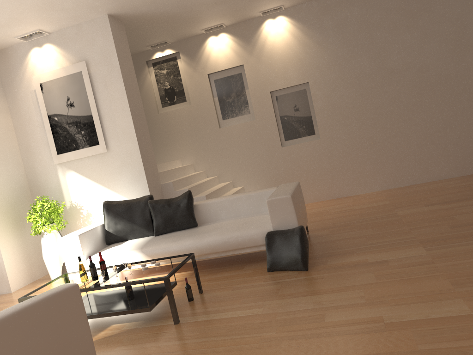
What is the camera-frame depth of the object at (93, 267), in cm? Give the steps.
Edge pixels: (89, 255), (95, 280)
Physical span across the view ~ 24.8 cm
Apparent span = sqrt((95 - 89)**2 + (280 - 255)**2) = 26 px
Focal length ~ 410 px
Distance = focal length * physical span / apparent span = 410 * 24.8 / 26 = 391.1 cm
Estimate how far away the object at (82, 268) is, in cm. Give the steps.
Edge pixels: (79, 256), (85, 282)
Physical span across the view ~ 25.8 cm
Apparent span = sqrt((85 - 79)**2 + (282 - 256)**2) = 27 px
Distance = focal length * physical span / apparent span = 410 * 25.8 / 27 = 391.8 cm
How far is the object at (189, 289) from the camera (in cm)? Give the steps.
Edge pixels: (185, 277), (191, 301)
Physical span across the view ~ 24.3 cm
Apparent span = sqrt((191 - 185)**2 + (301 - 277)**2) = 25 px
Distance = focal length * physical span / apparent span = 410 * 24.3 / 25 = 398.5 cm
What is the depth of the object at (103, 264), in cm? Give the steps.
Edge pixels: (99, 252), (105, 277)
Physical span across the view ~ 25.5 cm
Apparent span = sqrt((105 - 99)**2 + (277 - 252)**2) = 26 px
Distance = focal length * physical span / apparent span = 410 * 25.5 / 26 = 402.1 cm
